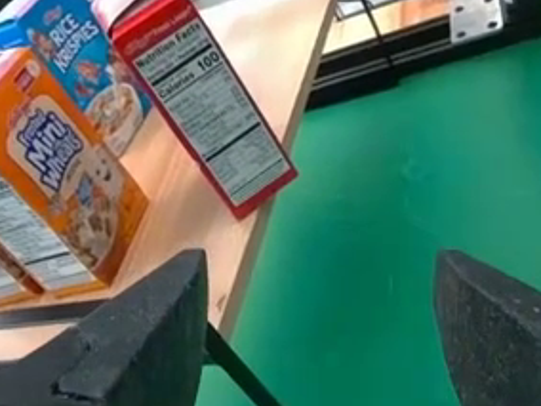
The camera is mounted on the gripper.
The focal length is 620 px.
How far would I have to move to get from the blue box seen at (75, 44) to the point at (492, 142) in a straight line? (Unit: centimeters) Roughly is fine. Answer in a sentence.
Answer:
The actual distance between the blue box seen at (75, 44) and the point at (492, 142) is close to 34 centimeters.
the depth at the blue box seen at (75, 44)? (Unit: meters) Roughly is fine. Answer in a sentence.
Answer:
Along the camera's viewing axis, the blue box seen at (75, 44) is 0.44 meters out.
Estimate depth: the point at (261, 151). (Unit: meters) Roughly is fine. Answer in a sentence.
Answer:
The point at (261, 151) appears at a camera distance of 0.31 meters.
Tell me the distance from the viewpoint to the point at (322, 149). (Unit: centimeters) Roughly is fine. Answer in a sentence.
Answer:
From the viewpoint of this photo, the point at (322, 149) is 61 centimeters away.
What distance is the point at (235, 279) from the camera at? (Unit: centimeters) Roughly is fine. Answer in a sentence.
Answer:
The depth of the point at (235, 279) is 30 centimeters.
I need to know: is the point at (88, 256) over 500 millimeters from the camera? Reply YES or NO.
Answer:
NO
